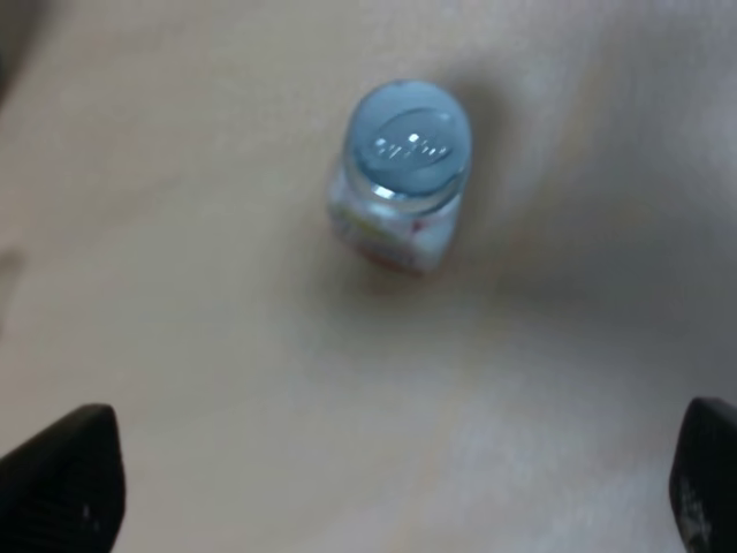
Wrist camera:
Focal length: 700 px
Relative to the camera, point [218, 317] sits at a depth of 24.5 centimeters.
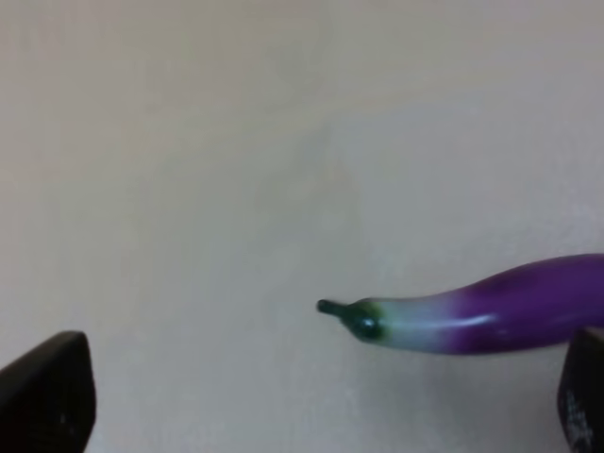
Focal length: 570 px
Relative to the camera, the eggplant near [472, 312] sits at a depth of 33.2 centimeters.
